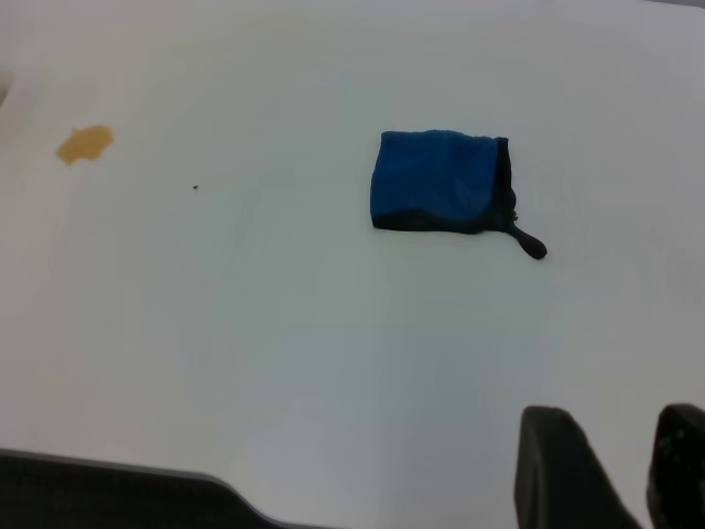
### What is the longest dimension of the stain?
Approximately 5.1 centimeters

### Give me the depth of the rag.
Approximately 58.6 centimeters

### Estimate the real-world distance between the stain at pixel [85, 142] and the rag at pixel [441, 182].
Approximately 32.8 centimeters

